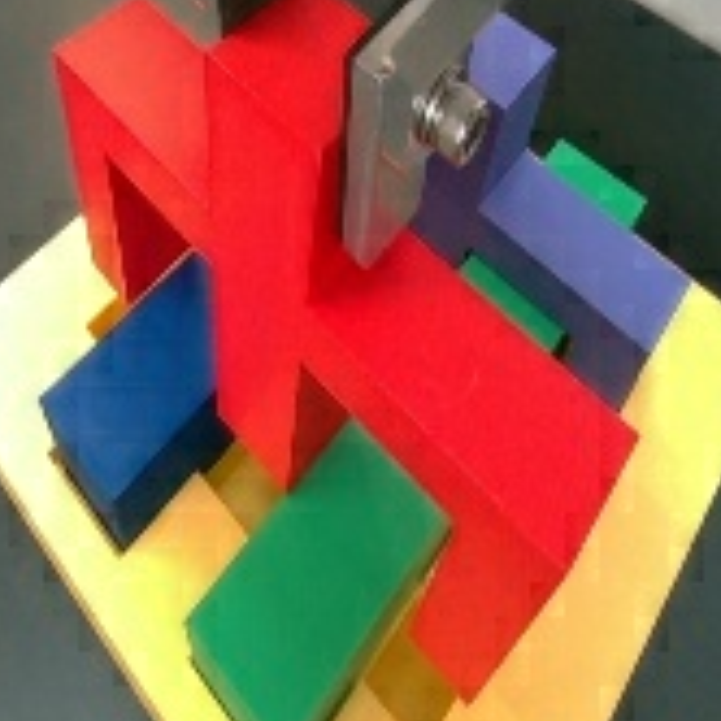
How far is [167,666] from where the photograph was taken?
0.656 feet

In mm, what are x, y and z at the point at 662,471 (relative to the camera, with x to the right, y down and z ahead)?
(104, 28, 251)

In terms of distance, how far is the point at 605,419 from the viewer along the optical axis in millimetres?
148

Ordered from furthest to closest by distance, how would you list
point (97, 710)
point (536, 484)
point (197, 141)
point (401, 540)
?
point (97, 710), point (401, 540), point (197, 141), point (536, 484)

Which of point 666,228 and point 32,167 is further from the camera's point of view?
point 666,228

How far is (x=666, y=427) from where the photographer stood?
25.9 cm

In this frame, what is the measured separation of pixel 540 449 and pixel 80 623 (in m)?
0.191

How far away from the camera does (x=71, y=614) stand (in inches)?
9.99

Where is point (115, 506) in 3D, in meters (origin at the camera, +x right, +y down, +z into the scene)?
(-0.071, 0.032, 0.192)

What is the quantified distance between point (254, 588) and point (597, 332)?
0.124 m

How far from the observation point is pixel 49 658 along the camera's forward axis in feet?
0.806

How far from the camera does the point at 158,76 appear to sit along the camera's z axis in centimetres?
17.8

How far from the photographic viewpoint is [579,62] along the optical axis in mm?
357

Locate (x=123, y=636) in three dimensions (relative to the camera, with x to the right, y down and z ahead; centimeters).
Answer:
(-7.2, 6.3, 20.2)

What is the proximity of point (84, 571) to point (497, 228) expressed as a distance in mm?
159

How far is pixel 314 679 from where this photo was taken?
178 mm

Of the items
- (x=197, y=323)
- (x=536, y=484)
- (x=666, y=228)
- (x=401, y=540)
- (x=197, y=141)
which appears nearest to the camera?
(x=536, y=484)

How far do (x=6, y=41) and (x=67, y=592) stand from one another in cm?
26.4

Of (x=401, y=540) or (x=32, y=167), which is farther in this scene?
(x=32, y=167)

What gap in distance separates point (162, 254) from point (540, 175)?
13.3cm

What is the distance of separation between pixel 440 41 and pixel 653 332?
0.134 meters

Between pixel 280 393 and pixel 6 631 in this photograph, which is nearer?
pixel 280 393

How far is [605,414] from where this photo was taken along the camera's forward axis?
0.149 meters
